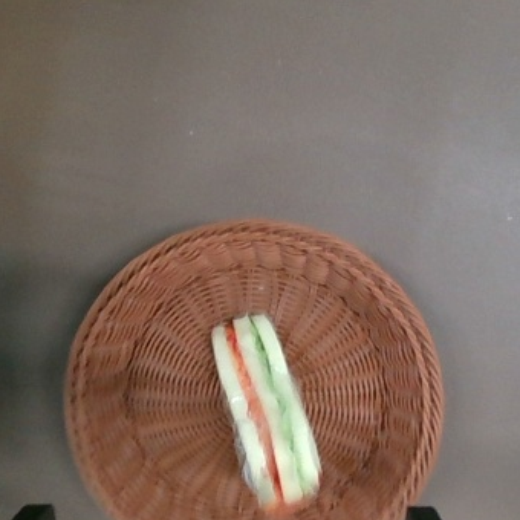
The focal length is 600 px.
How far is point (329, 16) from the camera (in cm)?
46.1
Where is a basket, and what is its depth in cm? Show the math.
Location: (150, 435)
Endpoints: (65, 401), (442, 401)
Span in pixels = 442 - 65 = 377 px
Physical span ≈ 29.3 cm
Depth = focal length * physical span / span in pixels = 600 * 29.3 / 377 = 46.6 cm
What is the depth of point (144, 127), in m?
0.477
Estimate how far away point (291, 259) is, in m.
0.460
